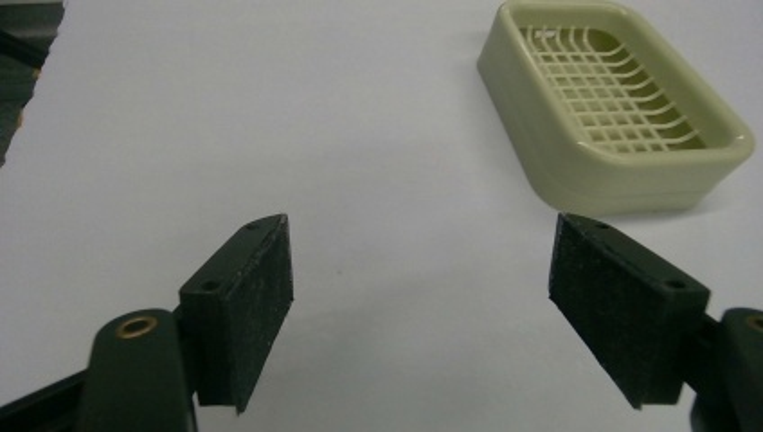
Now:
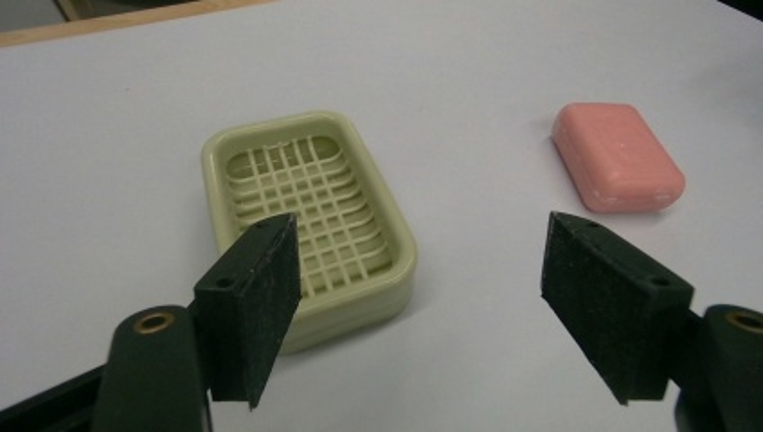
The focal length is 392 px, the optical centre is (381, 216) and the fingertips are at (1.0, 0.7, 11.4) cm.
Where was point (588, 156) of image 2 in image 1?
out of view
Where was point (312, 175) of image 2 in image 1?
[593, 63]
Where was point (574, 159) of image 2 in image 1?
out of view
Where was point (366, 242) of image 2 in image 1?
[666, 128]
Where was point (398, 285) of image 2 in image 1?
[732, 163]
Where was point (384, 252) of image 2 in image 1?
[692, 140]
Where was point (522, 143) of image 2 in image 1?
out of view
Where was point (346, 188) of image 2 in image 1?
[631, 78]
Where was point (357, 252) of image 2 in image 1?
[658, 137]
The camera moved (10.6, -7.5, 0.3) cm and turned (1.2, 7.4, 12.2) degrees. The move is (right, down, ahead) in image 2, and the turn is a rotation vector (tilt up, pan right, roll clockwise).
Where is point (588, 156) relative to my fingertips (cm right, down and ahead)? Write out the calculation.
In image 1: out of view, so can't triangulate
Depth by eye ≈ 23.5 cm
Right of the camera = (x - centre x) * depth / focal length = (588 - 381) * 23.5 / 392 = 12.4 cm
Down from the camera = (y - centre y) * depth / focal length = (156 - 216) * 23.5 / 392 = -3.6 cm
From the fingertips = (right, down, depth) - fingertips = (12.4, -3.6, 23.5) - (1.0, 0.7, 11.4) = (11.4, -4.3, 12.1) cm
Between the fingers? no
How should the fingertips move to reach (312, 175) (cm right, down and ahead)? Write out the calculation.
In image 1: (593, 63)
Lens distortion: small
Corrected for the turn = (593, 63) rotated by (-1.2, -7.4, -12.2) degrees = (497, 47)
Shift in x = 497 - 312 = 185 px
Pixels from centre = 497 - 381 = 116 px
Depth = (focal length * move right - pixels from centre * move ahead) / shift = (392 * 10.6 - 116 * 0.3) / 185 = (4155.2 - 34.8) / 185 = 4120.4 / 185 = 22.3 cm
Right of the camera = (x - centre x) * depth / focal length = (312 - 381) * 22.3 / 392 = -3.9 cm
Down from the camera = (y - centre y) * depth / focal length = (175 - 216) * 22.3 / 392 = -2.3 cm
From the fingertips = (right, down, depth) - fingertips = (-3.9, -2.3, 22.3) - (1.0, 0.7, 11.4) = (-4.9, -3.0, 10.9) cm
Between the fingers? no
